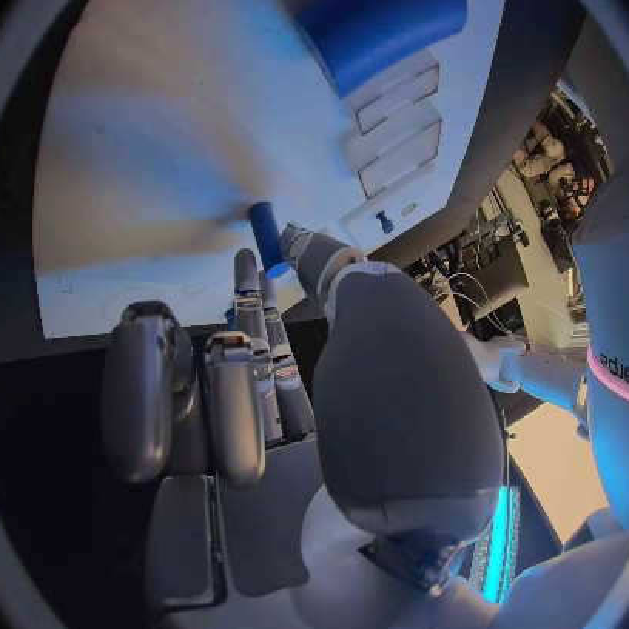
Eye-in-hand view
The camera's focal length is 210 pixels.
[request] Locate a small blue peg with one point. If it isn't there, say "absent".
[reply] x=267, y=230
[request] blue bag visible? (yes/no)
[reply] no
